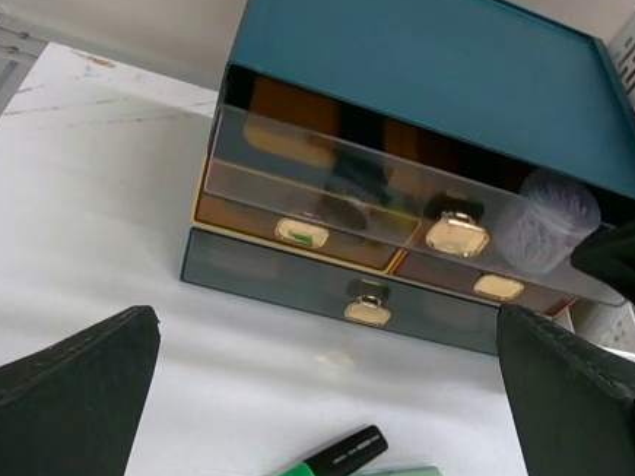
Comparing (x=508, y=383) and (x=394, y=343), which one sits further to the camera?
(x=394, y=343)

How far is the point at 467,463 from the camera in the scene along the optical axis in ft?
1.571

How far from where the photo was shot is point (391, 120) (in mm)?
384

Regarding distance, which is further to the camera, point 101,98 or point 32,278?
point 101,98

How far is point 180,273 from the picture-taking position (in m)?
0.508

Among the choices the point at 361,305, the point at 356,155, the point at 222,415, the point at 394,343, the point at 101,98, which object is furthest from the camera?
the point at 101,98

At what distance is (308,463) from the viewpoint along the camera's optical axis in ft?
1.394

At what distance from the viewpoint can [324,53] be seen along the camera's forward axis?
0.370 meters

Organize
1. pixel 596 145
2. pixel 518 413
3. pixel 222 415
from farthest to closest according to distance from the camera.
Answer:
1. pixel 222 415
2. pixel 596 145
3. pixel 518 413

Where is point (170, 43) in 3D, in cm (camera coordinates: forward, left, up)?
(67.4, 17.0, 22.5)

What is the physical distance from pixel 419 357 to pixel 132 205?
0.304m

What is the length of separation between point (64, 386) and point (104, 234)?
431 mm

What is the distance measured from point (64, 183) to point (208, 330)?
0.194 metres

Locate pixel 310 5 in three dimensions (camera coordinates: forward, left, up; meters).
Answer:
(0.402, 0.005, 0.162)

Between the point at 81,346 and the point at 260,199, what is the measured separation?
306mm

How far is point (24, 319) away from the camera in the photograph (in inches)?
17.42

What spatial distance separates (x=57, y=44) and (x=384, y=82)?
0.440 meters

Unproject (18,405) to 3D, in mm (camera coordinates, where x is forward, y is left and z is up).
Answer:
(90, 47, -26)

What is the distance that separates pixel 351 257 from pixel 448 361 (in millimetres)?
165

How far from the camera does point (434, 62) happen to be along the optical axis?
0.410 meters

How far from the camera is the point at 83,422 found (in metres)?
0.111

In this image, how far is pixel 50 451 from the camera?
0.099 metres
